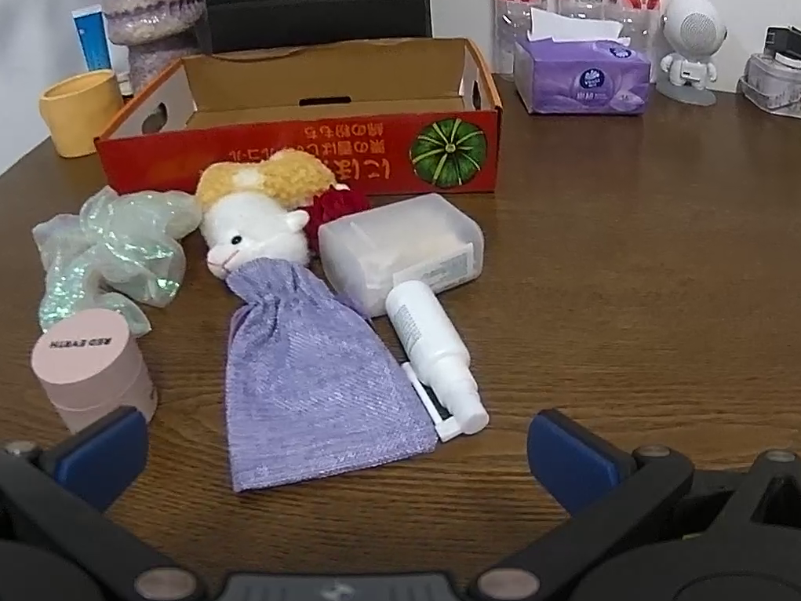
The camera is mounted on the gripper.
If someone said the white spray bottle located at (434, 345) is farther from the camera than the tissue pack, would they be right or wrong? wrong
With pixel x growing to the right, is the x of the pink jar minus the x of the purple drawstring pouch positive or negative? negative
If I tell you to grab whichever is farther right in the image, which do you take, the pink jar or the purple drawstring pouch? the purple drawstring pouch
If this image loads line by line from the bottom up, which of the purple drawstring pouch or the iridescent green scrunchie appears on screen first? the purple drawstring pouch
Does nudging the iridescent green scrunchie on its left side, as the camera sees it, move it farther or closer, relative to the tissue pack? closer
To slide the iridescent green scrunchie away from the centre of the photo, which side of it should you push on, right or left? right
